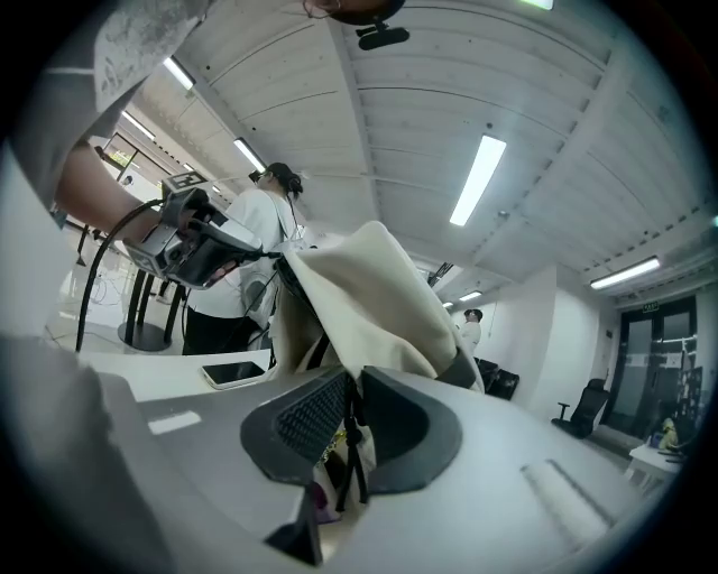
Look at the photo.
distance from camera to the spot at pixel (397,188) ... 2.2m.
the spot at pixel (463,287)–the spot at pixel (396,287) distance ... 5.2m.
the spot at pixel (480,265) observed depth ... 2.9m.
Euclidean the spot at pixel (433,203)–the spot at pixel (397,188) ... 0.6m.
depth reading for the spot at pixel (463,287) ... 4.4m.
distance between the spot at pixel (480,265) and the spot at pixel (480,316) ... 1.2m.
